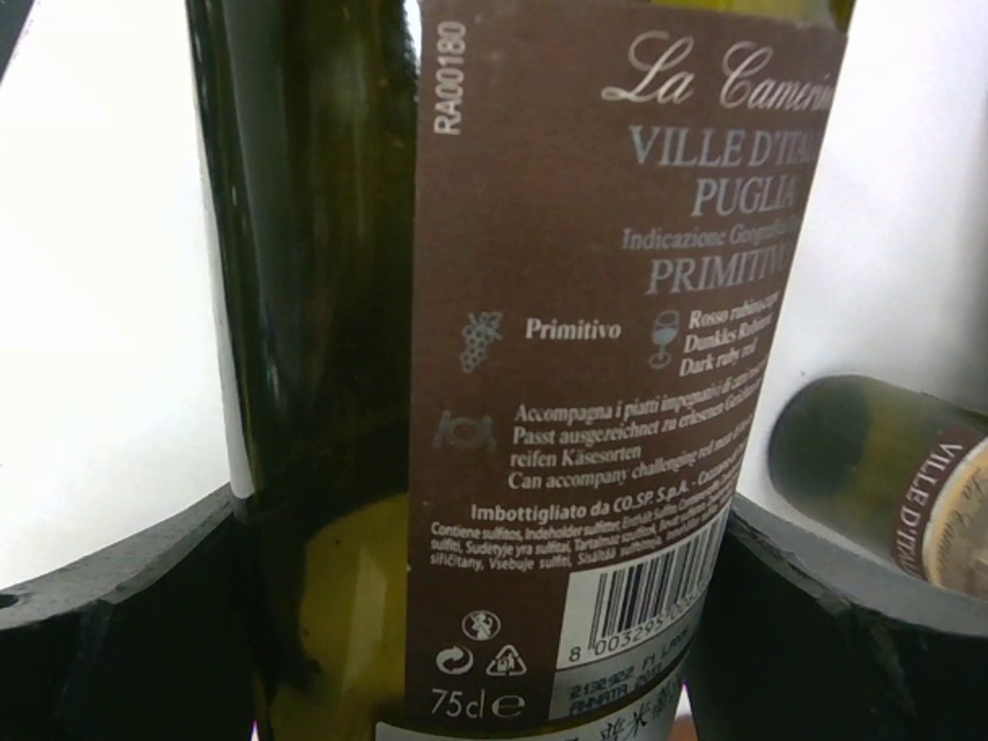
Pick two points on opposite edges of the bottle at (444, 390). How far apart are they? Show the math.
Real span ≈ 6.0 cm
Endpoints: (226, 390), (756, 390)
Apparent span = 756 − 226 = 530 px
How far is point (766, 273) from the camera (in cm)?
7.1
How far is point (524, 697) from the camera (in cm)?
8.0
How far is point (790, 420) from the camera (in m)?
0.332
